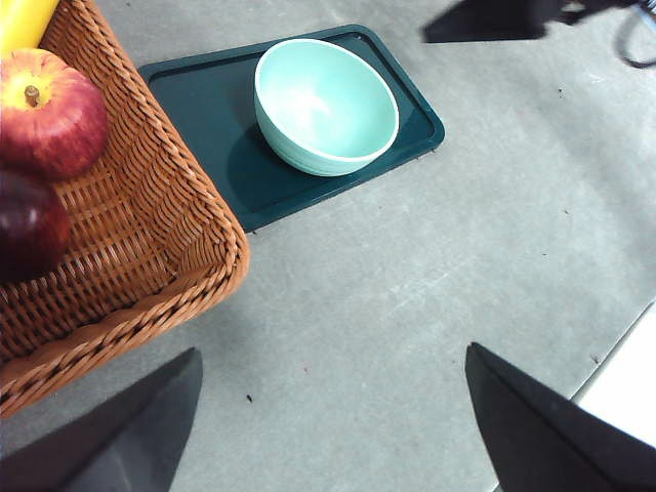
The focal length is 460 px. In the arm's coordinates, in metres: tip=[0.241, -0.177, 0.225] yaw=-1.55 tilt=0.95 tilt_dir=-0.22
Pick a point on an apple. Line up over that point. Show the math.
Apple: at (51, 113)
Where the gripper would land: (234, 459)
Gap right in the picture ~ -0.131 m
Gap up in the picture ~ 0.161 m
Picture right, in the arm's axes = (cos(yaw), sin(yaw)) = (cos(-1.55), sin(-1.55)) = (0.021, -1.000)
Picture up, in the arm's axes = (-sin(yaw), cos(yaw)) = (1.000, 0.021)
Move = gap right * picture right + gap up * picture up = -0.131 * (0.021, -1.000) + 0.161 * (1.000, 0.021) = (0.158, 0.134) m
Target = tip + move = (0.241, -0.177) + (0.158, 0.134) = (0.399, -0.043) m
Length of the move = sqrt(0.158**2 + 0.134**2) = 0.207 m
Lined up before the move (within 0.02 m)? 0.207 >= 0.02, so no
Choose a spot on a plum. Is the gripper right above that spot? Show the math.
Plum: at (29, 224)
Where the gripper would land: (234, 459)
Gap right in the picture ~ -0.125 m
Gap up in the picture ~ 0.097 m
Picture right, in the arm's axes = (cos(yaw), sin(yaw)) = (cos(-1.55), sin(-1.55)) = (0.021, -1.000)
Picture up, in the arm's axes = (-sin(yaw), cos(yaw)) = (1.000, 0.021)
Move = gap right * picture right + gap up * picture up = -0.125 * (0.021, -1.000) + 0.097 * (1.000, 0.021) = (0.094, 0.127) m
Target = tip + move = (0.241, -0.177) + (0.094, 0.127) = (0.335, -0.050) m
Length of the move = sqrt(0.094**2 + 0.127**2) = 0.158 m
Lined up (within 0.02 m)? 0.158 >= 0.02, so no
